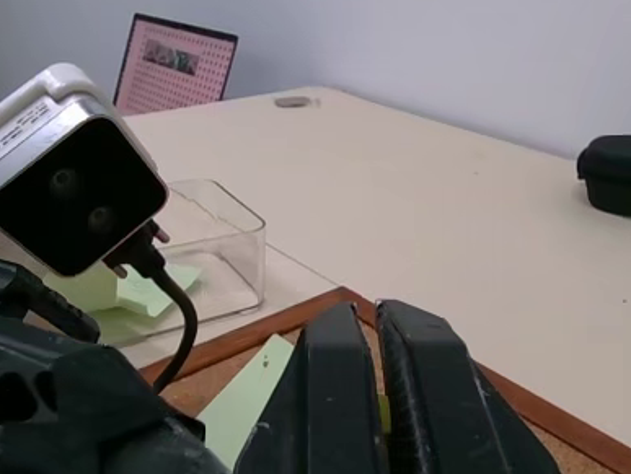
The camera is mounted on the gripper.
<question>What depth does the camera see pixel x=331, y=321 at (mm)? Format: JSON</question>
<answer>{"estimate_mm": 86}</answer>
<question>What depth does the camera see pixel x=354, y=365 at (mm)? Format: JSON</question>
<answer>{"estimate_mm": 73}</answer>
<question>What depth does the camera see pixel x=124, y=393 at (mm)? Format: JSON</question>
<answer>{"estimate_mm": 114}</answer>
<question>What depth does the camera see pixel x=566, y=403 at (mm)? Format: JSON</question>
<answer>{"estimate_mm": 323}</answer>
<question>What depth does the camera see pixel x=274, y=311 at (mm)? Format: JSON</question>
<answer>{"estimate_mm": 395}</answer>
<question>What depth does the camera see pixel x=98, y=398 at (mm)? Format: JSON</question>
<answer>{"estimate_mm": 112}</answer>
